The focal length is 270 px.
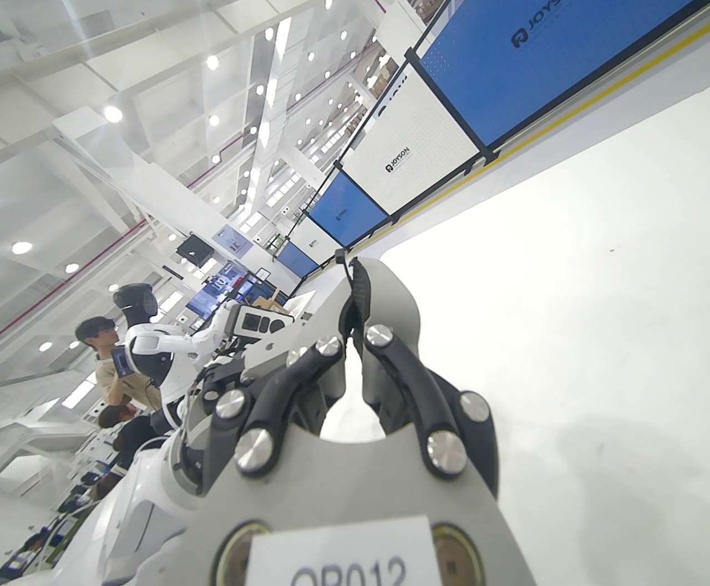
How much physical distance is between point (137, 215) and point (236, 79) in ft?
11.92

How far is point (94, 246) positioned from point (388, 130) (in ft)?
20.41

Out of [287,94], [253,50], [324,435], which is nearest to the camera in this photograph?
[324,435]

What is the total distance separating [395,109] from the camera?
7.718 ft

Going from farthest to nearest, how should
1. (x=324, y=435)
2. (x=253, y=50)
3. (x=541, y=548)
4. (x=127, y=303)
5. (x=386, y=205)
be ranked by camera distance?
1. (x=253, y=50)
2. (x=386, y=205)
3. (x=127, y=303)
4. (x=324, y=435)
5. (x=541, y=548)

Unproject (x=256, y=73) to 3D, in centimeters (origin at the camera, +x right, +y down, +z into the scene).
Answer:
(-235.6, -469.4, 557.5)

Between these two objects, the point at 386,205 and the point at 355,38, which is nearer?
the point at 386,205

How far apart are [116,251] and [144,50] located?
3.69 meters

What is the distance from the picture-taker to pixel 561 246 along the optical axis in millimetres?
287

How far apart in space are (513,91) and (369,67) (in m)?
6.56

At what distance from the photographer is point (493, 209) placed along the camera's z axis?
0.45 m

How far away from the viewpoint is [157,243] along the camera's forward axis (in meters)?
5.69

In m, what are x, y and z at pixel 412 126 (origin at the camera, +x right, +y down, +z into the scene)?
(0.508, -1.484, 2.392)

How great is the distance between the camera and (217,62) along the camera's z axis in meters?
4.84

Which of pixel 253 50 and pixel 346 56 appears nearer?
pixel 253 50

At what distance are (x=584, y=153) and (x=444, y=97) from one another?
225.6 centimetres

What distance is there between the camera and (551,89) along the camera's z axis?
69.69 inches

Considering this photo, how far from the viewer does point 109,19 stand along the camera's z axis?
351.4 centimetres

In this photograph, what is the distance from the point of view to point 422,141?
8.068 feet

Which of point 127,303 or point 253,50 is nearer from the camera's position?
point 127,303

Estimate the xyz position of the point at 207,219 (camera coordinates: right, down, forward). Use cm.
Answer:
(-303.5, -122.5, 490.7)

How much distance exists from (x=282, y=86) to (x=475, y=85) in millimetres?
5688

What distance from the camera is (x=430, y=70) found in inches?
79.10
